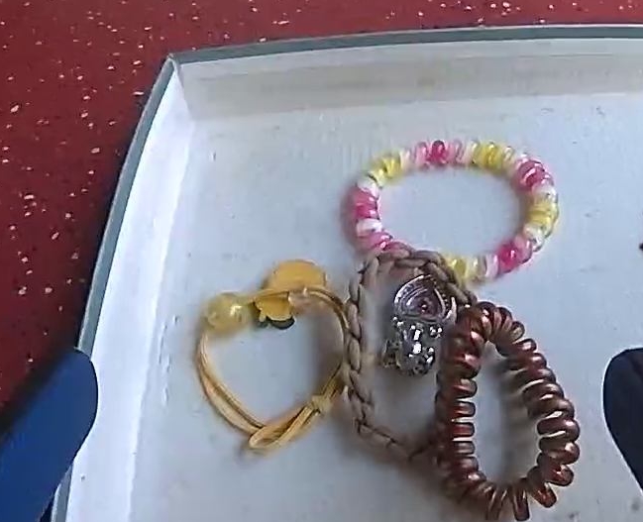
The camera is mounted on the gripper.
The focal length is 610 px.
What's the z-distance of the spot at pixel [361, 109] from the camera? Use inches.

9.8 inches

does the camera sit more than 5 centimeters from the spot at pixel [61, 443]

Yes

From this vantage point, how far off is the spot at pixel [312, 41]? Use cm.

22.7 centimeters

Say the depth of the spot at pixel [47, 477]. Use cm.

8.9 centimeters

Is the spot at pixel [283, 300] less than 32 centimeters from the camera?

Yes

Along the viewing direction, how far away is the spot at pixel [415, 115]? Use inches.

9.6 inches

